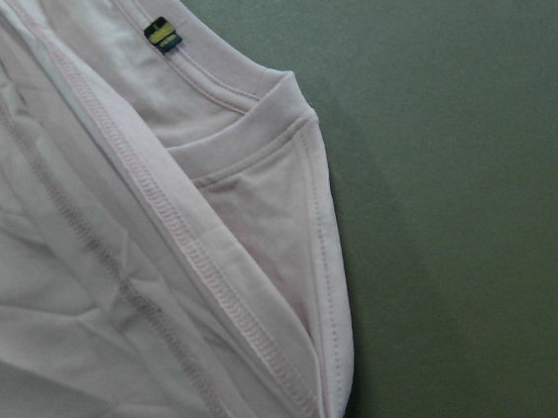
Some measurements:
Operator: What depth does the camera see pixel (x=149, y=369) at?
Robot: That's 18.7 cm.
Operator: Compute the norm of the vector from pixel (x=368, y=256) to pixel (x=149, y=369).
Robot: Roughly 9.9 cm in a straight line.
Operator: What distance is there between pixel (x=332, y=377) and pixel (x=5, y=230)?
Robot: ~15.3 cm
Operator: How much extra depth does pixel (x=66, y=88) have over pixel (x=332, y=377)?
Robot: Pixel (x=66, y=88) sits 3.9 cm further back.
Operator: So how far away from us is pixel (x=360, y=394) in this picture?
Robot: 17.6 cm, roughly.
Operator: How far is pixel (x=169, y=220) from where the picture was taken?
Robot: About 18.3 cm from the camera.
Operator: Give an estimate of the distance between pixel (x=66, y=88) and pixel (x=360, y=394).
Robot: Looks like 17.8 cm.
Operator: what is distance of pixel (x=5, y=230) to the camera
Robot: Depth: 20.5 cm.
